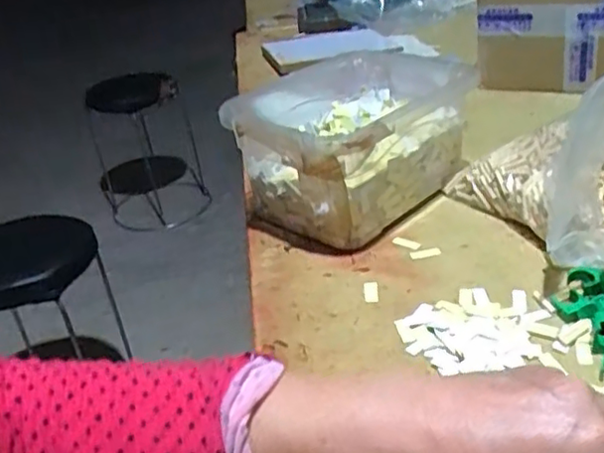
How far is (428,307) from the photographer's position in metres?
0.52

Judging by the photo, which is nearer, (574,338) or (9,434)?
(9,434)

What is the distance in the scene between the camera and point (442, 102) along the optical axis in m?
0.68

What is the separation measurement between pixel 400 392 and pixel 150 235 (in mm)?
1816

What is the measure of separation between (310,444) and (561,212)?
300mm

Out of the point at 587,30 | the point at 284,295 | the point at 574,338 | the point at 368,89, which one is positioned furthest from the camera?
the point at 587,30

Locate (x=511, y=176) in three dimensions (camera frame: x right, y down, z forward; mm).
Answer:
(200, -48, 609)

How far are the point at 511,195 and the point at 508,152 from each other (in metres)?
0.06

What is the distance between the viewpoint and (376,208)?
2.002ft

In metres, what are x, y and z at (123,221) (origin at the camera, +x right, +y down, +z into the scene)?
(-0.572, -0.018, 2.114)

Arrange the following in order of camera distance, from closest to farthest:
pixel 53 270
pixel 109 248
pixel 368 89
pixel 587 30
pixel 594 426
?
1. pixel 594 426
2. pixel 368 89
3. pixel 587 30
4. pixel 53 270
5. pixel 109 248

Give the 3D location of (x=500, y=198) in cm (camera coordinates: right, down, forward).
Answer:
(19.4, -2.8, 62.3)

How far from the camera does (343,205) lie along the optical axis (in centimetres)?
59.0

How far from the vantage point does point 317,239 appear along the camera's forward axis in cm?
62.8

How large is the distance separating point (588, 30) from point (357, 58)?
0.33 m

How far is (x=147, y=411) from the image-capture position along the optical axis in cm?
31.9

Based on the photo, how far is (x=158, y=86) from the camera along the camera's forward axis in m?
1.87

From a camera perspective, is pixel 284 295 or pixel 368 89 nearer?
pixel 284 295

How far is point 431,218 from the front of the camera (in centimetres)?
65.1

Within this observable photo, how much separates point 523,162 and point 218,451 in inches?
17.58

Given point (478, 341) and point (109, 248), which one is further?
point (109, 248)

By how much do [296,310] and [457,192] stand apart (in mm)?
235

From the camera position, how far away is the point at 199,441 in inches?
12.34
